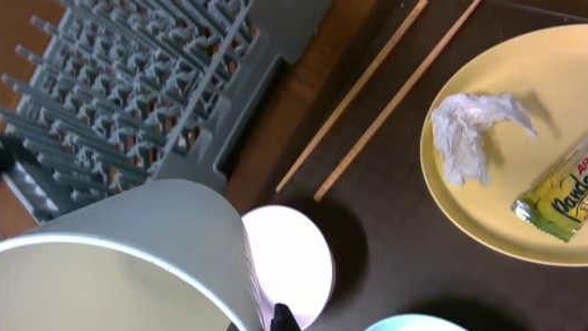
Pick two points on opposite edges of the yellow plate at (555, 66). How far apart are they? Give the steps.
True size ~ 17.8 cm
Edge pixels: (521, 36), (521, 257)
Size in pixels = 257 - 36 = 221 px
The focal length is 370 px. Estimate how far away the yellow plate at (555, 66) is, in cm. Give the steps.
Depth = focal length * true size / size in pixels = 370 * 17.8 / 221 = 29.8 cm
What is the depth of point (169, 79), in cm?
50.8
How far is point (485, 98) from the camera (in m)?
0.29
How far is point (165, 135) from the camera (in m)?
0.50
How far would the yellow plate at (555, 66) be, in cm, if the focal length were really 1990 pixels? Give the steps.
Depth = focal length * true size / size in pixels = 1990 * 17.8 / 221 = 160.3 cm
